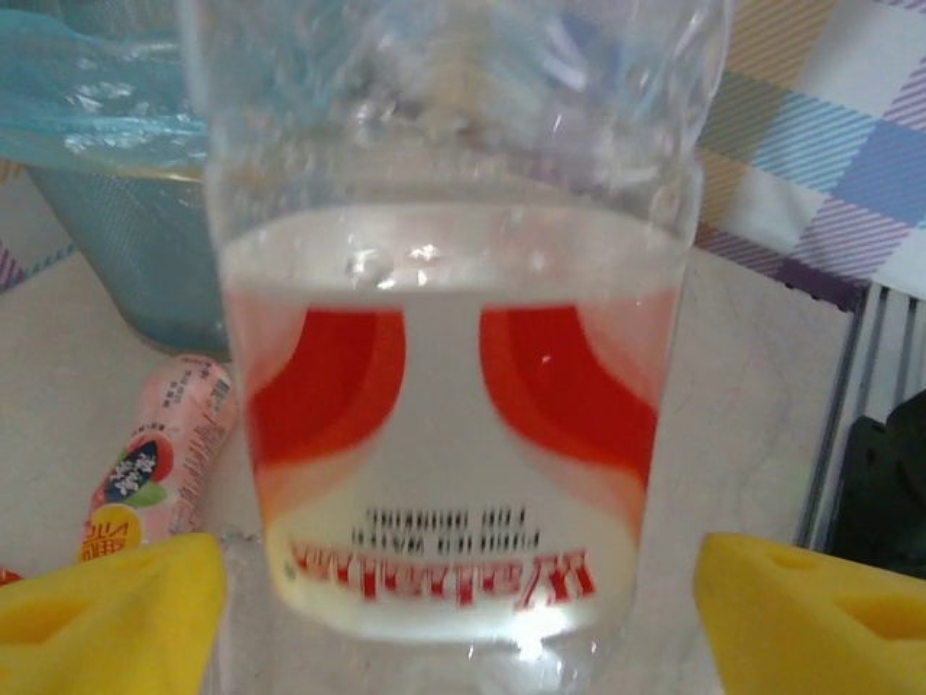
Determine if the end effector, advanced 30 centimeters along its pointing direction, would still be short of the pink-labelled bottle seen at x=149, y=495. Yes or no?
No.

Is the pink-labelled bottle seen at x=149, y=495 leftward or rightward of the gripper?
From the hand's current position, the pink-labelled bottle seen at x=149, y=495 is to the left.

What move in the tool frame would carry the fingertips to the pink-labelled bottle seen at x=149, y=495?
In the gripper's own frame, the offset from the fingertips to the pink-labelled bottle seen at x=149, y=495 is 19.3 centimeters to the left, 16.7 centimeters down and 21.3 centimeters forward.

